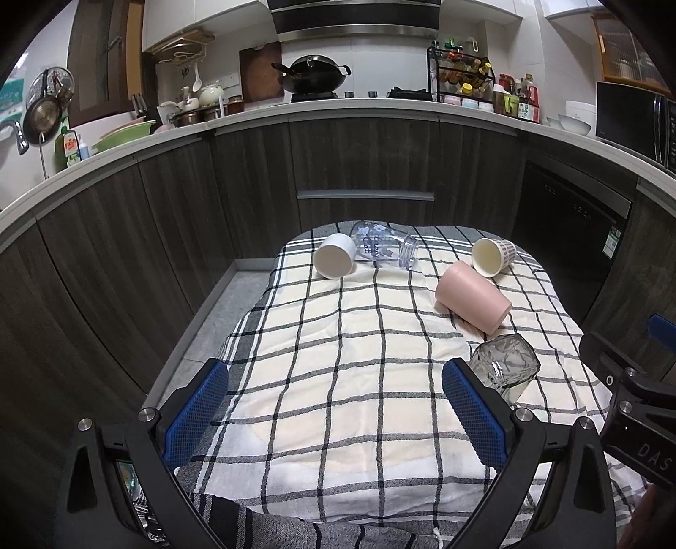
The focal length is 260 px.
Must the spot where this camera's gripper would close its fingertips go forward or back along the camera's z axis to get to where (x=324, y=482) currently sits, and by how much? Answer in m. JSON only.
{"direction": "forward", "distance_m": 0.065}

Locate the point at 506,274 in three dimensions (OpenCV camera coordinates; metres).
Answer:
(0.348, -0.024, 0.444)

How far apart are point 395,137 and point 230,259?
976 millimetres

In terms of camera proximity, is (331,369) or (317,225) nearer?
(331,369)

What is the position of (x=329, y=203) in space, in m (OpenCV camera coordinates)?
(-0.022, -0.358, 1.081)

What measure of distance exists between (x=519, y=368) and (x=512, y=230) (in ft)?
3.545

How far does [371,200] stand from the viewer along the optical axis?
1048 mm

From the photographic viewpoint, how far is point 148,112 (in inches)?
35.07

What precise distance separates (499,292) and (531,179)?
0.845m

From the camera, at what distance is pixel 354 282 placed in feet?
1.464

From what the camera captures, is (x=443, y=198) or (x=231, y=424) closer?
(x=231, y=424)

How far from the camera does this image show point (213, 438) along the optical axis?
228 mm

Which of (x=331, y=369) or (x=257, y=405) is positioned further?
(x=331, y=369)

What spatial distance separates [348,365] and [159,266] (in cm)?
78.1

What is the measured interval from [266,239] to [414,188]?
0.730 m

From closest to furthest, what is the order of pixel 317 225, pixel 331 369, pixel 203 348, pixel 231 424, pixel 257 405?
pixel 231 424, pixel 257 405, pixel 331 369, pixel 203 348, pixel 317 225

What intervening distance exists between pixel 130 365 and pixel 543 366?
997 mm

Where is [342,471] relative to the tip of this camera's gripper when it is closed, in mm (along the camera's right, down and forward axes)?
(7, 144, 74)

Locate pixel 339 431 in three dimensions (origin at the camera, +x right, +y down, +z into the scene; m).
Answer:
(0.004, 0.151, 0.241)

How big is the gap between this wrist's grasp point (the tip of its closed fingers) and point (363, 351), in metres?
0.208

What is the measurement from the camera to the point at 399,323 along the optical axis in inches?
14.46

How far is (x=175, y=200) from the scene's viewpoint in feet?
2.610

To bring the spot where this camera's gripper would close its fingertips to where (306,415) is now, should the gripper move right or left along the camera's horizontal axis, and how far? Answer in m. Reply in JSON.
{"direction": "left", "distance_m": 0.031}

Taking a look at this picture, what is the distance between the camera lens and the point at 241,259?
132.0 cm

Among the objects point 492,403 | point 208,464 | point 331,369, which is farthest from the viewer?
point 331,369

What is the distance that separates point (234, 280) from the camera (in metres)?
1.312

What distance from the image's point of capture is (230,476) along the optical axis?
0.195 metres
